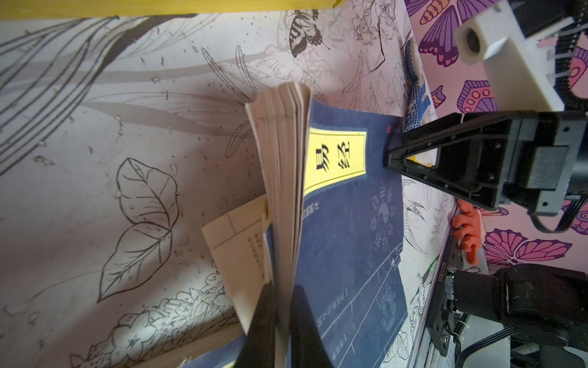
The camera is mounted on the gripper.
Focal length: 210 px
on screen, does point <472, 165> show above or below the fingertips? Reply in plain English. In the picture, point <472, 165> is above the fingertips.
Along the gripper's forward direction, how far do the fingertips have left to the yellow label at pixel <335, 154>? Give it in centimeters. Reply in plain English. In the gripper's forward direction, the gap from the tips to the yellow label at pixel <335, 154> measures 5.8 cm.
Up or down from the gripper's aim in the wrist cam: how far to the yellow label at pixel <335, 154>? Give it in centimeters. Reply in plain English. In end-effector coordinates, the vertical delta from the gripper's pointing axis to the yellow label at pixel <335, 154> is 4.4 cm up.
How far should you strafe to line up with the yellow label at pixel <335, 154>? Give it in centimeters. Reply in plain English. In the left-right direction, the yellow label at pixel <335, 154> is displaced from the claw by 3.4 cm right.
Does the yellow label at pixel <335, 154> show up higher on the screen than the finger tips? Yes.
